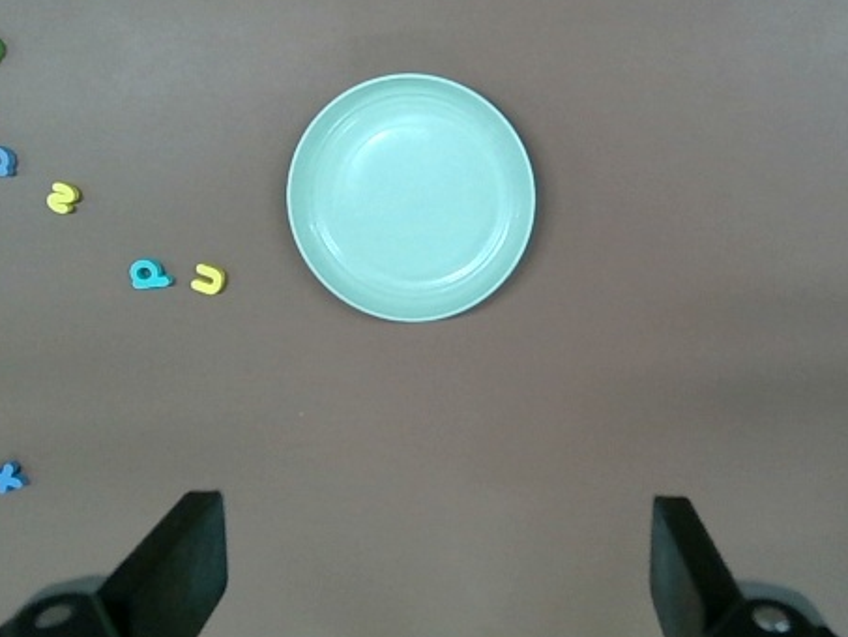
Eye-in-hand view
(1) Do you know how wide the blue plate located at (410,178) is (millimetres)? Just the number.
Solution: 197
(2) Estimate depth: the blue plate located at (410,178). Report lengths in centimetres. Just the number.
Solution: 59.5
